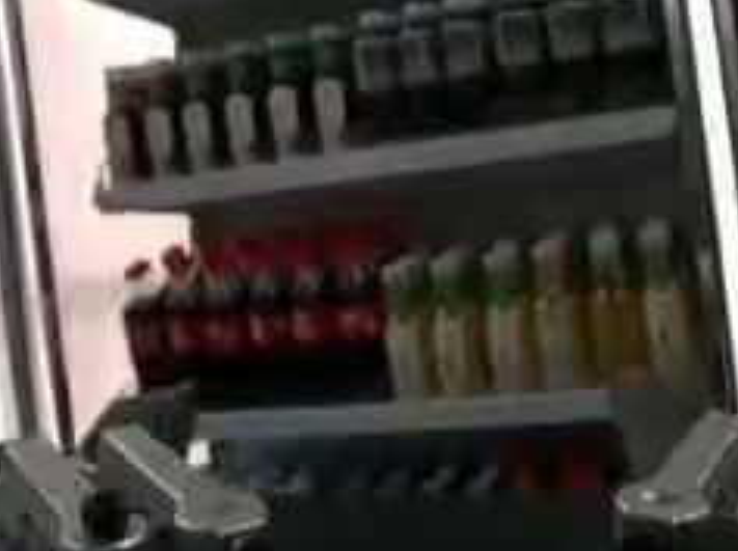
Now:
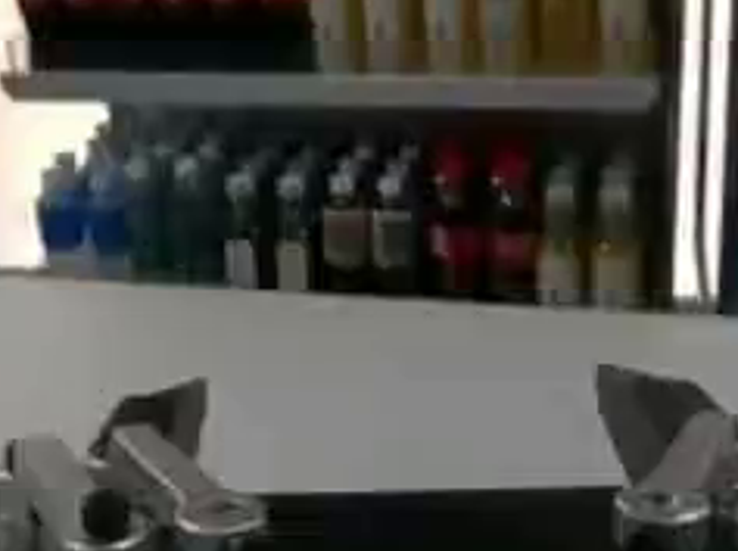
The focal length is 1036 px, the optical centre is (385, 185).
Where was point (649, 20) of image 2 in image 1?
[691, 329]
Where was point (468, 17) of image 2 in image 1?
[528, 339]
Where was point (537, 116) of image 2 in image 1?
[607, 429]
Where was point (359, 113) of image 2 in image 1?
[439, 435]
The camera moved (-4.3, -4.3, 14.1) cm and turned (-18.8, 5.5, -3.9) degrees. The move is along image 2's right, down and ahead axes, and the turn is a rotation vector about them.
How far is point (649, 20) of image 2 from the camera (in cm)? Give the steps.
Same point in image 1: (691, 329)
Lens distortion: small
Without the rotation = (691, 329) rotated by (18.8, -5.5, 3.9) degrees = (588, 3)
Parallax in x = 588 - 649 = -61 px
Pixels from centre = 588 - 385 = 203 px
Depth = (focal length * move right - pixels from centre * move ahead) / parallax = (1036 * (-4.3) - 203 * 14.1) / (-61) = (-4454.8 - 2862.3) / (-61) = -7317.1 / (-61) = 120.0 cm
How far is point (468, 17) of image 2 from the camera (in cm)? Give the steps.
Same point in image 1: (528, 339)
Lens distortion: small
Without the rotation = (528, 339) rotated by (18.8, -5.5, 3.9) degrees = (428, 2)
Parallax in x = 428 - 468 = -40 px
Pixels from centre = 428 - 385 = 43 px
Depth = (focal length * move right - pixels from centre * move ahead) / parallax = (1036 * (-4.3) - 43 * 14.1) / (-40) = (-4454.8 - 606.3) / (-40) = -5061.1 / (-40) = 126.5 cm
